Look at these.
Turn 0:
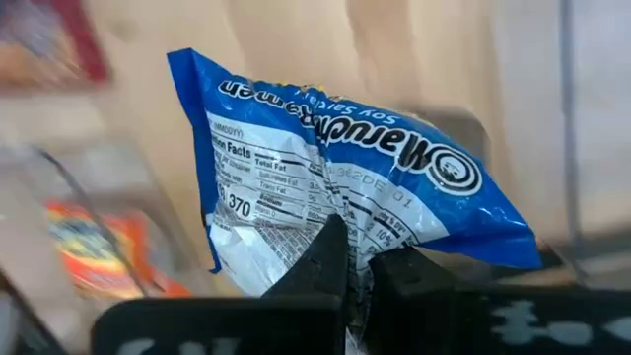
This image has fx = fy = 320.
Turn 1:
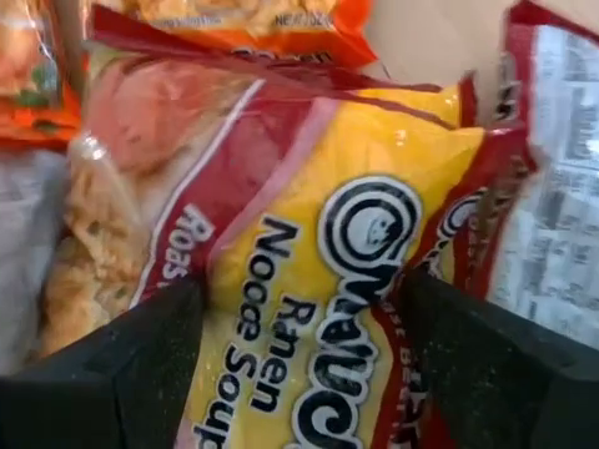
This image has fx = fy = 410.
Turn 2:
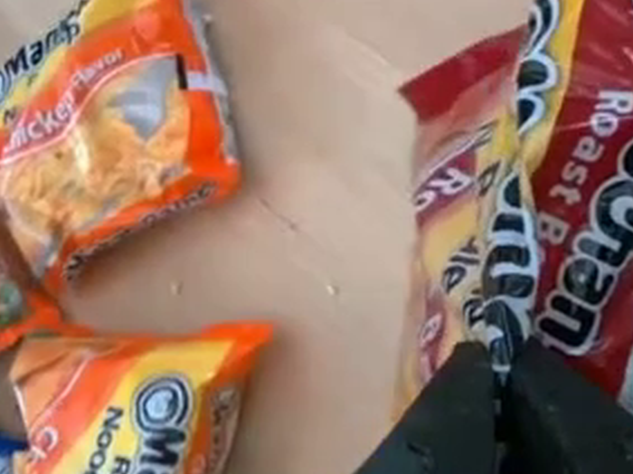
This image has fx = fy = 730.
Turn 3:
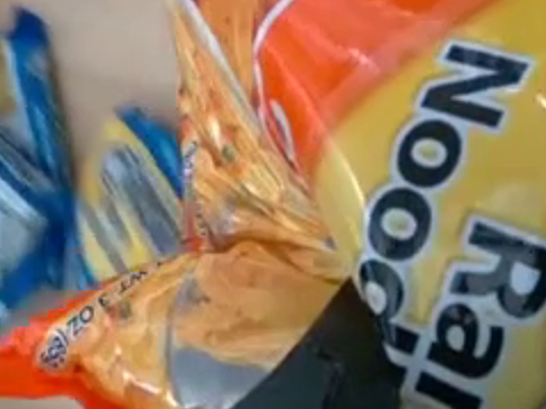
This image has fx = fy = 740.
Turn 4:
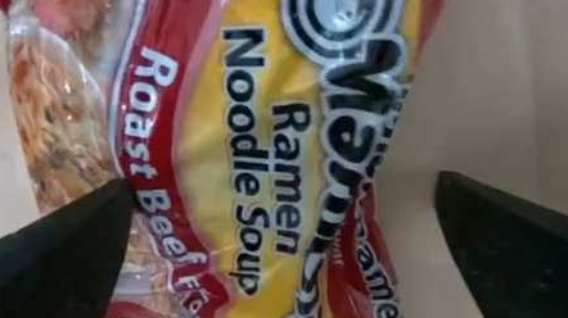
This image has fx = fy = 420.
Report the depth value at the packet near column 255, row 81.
80mm
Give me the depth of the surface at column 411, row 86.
101mm
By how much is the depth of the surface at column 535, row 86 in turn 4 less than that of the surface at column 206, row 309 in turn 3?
31mm
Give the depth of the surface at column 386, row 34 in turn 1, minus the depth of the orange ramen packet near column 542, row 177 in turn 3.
84mm
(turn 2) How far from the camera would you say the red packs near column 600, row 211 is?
105mm
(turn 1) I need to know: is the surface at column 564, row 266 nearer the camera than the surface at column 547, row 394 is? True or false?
False
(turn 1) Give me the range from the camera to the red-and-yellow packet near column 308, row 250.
94mm
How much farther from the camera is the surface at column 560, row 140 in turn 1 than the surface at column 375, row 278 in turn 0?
30mm
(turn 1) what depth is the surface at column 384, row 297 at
99mm
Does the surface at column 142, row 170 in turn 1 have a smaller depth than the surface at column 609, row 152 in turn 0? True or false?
True
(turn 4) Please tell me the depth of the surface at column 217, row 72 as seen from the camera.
81mm
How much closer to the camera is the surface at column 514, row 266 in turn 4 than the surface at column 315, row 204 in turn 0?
22mm
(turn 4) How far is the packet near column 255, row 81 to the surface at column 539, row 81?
63mm
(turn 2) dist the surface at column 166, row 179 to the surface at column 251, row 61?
63mm
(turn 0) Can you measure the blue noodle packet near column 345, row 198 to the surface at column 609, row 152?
349mm
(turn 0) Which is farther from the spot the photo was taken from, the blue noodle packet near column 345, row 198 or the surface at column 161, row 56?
The surface at column 161, row 56
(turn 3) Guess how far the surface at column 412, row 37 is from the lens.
83mm
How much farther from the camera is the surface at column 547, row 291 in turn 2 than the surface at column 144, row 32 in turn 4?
22mm
